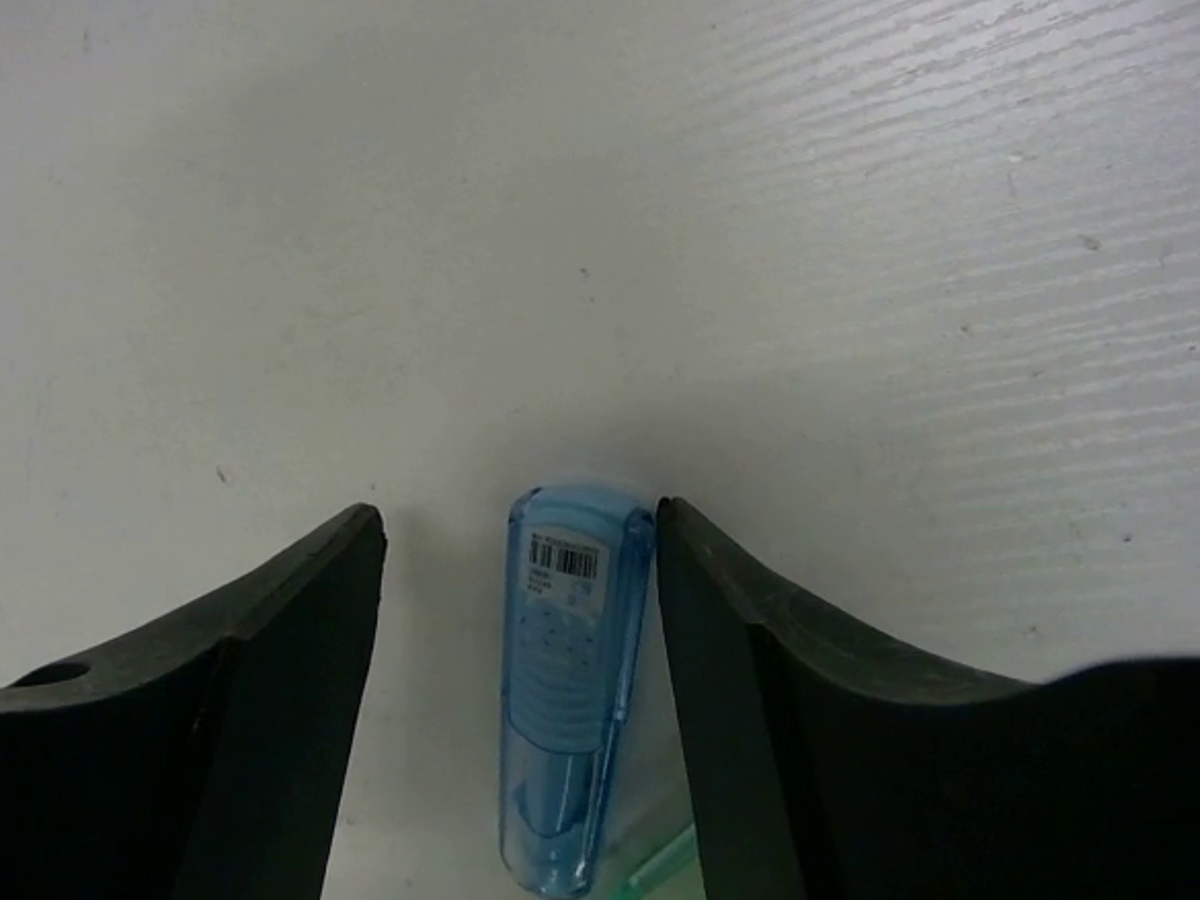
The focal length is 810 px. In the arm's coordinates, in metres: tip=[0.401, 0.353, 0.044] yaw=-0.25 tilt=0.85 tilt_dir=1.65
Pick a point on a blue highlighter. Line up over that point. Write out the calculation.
Blue highlighter: at (577, 540)
Going straight down, the gripper lands at: (519, 518)
Offset right in the picture ≈ 0.014 m
Offset up in the picture ≈ -0.002 m
Picture right, in the arm's axes = (cos(yaw), sin(yaw)) = (cos(-0.25), sin(-0.25)) = (0.969, -0.247)
Picture up, in the arm's axes = (-sin(yaw), cos(yaw)) = (0.247, 0.969)
Move = offset right × picture right + offset up × picture up = 0.014 × (0.969, -0.247) + (-0.002) × (0.247, 0.969) = (0.013, -0.005) m
New position = tip + move = (0.401, 0.353) + (0.013, -0.005) = (0.414, 0.348) m
Distance to move = √(0.013² + (-0.005)²) = 0.014 m
Lined up before the move (within 0.02 m)? 0.014 < 0.02, so yes
